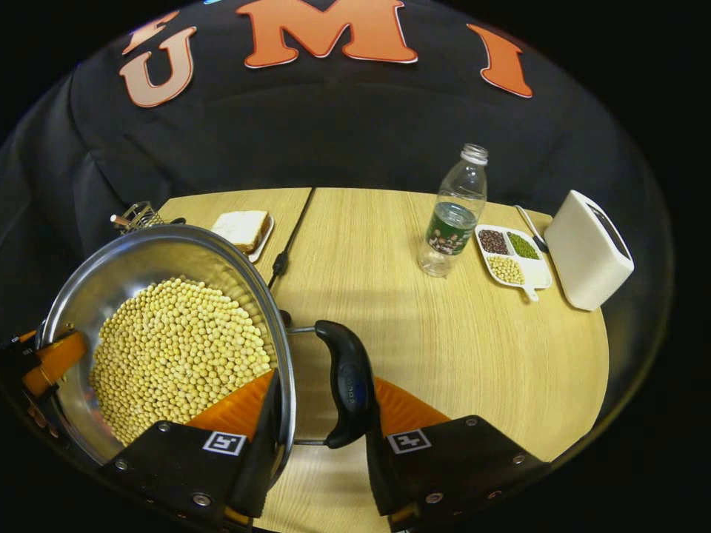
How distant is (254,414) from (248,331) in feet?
0.311

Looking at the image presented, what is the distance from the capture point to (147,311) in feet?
0.515

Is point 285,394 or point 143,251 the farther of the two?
point 143,251

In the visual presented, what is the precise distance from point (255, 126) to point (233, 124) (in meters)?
0.051

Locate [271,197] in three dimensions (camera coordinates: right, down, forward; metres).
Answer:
(-0.146, -0.143, 0.389)

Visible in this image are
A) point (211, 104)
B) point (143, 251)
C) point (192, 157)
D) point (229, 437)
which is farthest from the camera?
point (192, 157)

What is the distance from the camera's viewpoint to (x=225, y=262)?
5.76 inches

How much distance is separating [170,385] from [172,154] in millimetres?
617

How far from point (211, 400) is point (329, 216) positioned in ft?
0.997

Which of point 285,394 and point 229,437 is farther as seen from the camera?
point 285,394

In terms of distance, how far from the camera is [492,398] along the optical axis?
0.571 ft

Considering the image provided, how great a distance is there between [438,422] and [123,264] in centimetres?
27.0

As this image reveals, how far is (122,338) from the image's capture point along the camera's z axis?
0.432ft

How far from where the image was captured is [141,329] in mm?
146

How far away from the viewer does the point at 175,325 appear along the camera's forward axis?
15.6cm

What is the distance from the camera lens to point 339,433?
86mm

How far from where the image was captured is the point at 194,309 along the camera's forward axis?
0.168 meters

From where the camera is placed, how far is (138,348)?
0.134 m

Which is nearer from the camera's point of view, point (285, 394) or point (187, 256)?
point (285, 394)

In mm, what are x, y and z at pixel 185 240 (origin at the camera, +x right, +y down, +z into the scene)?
(-127, -23, 144)

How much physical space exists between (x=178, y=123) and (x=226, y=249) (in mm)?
525

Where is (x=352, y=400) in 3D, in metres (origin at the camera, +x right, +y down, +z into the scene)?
(0.002, 0.071, 0.095)

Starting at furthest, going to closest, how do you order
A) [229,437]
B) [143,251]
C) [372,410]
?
[143,251]
[372,410]
[229,437]
